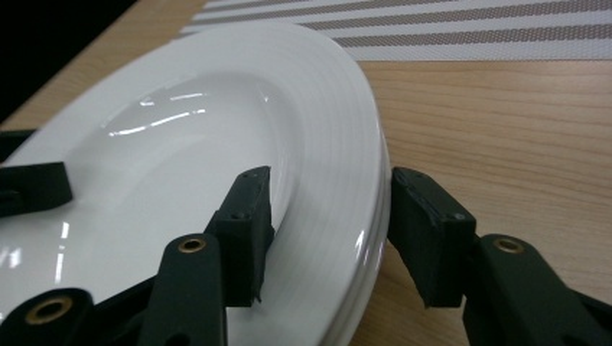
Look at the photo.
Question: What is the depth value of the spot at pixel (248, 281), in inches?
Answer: about 2.8 inches

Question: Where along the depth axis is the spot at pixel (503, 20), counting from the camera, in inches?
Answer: about 7.0 inches

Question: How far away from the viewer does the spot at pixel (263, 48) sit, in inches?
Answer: about 6.1 inches

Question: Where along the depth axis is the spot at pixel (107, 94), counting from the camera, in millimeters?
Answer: about 189 millimeters

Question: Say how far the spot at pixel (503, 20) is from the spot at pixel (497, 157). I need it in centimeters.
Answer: about 9.7 centimeters

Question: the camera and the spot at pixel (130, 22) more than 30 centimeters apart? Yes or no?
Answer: yes

